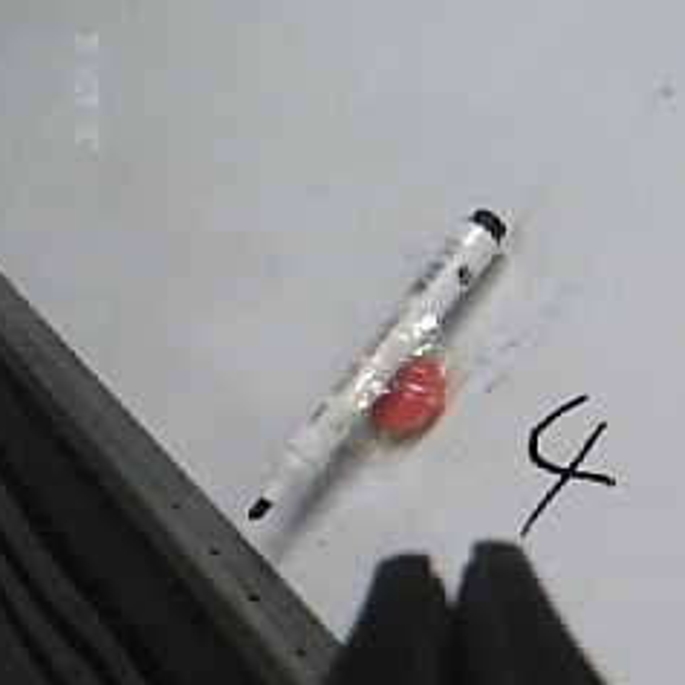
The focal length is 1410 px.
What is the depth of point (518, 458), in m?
0.44
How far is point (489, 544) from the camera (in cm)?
40.7
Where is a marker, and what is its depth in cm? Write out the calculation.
Location: (466, 255)
Opposite edges: (258, 518), (497, 217)
Size in pixels = sqrt((497 - 258)^2 + (518 - 217)^2) = 384 px
Physical size ≈ 13.2 cm
Distance from the camera = focal length * physical size / size in pixels = 1410 * 13.2 / 384 = 48.5 cm
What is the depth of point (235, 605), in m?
0.46
